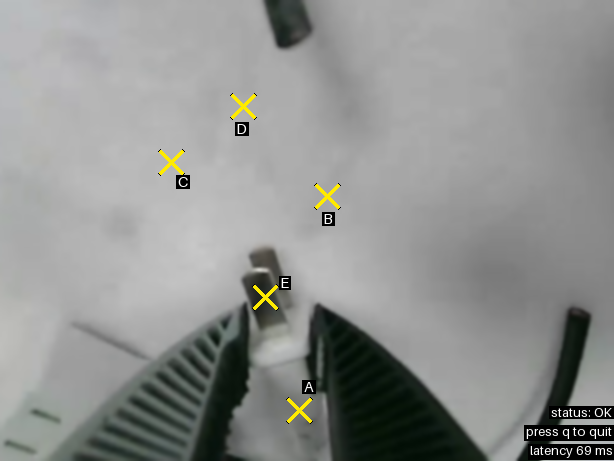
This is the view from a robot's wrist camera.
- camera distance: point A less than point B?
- No
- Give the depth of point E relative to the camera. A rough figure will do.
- 12 centimeters
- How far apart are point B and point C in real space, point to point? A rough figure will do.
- 3 centimeters
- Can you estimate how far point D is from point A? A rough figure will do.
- 9 centimeters
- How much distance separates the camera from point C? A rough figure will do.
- 11 centimeters
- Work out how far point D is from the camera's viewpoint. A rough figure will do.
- 11 centimeters
